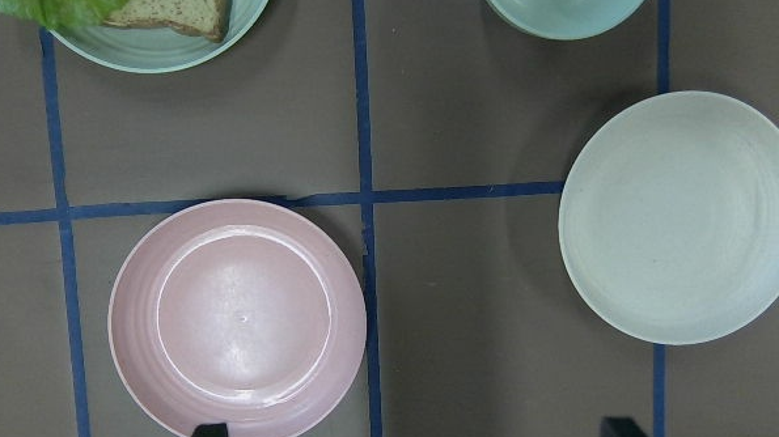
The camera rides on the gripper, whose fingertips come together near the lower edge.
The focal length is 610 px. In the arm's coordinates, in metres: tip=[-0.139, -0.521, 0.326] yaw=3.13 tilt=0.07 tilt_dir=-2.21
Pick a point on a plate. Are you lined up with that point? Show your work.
Plate: at (669, 213)
Going straight down, the gripper lands at: (366, 262)
Offset right in the picture ~ 0.248 m
Offset up in the picture ~ 0.036 m
Picture right, in the arm's axes = (cos(yaw), sin(yaw)) = (cos(3.13), sin(3.13)) = (-1.000, 0.012)
Picture up, in the arm's axes = (-sin(yaw), cos(yaw)) = (-0.012, -1.000)
Move = offset right * picture right + offset up * picture up = 0.248 * (-1.000, 0.012) + 0.036 * (-0.012, -1.000) = (-0.248, -0.033) m
New position = tip + move = (-0.139, -0.521) + (-0.248, -0.033) = (-0.387, -0.554) m
Length of the move = sqrt((-0.248)**2 + (-0.033)**2) = 0.250 m
Lined up (within 0.02 m)? 0.250 >= 0.02, so no
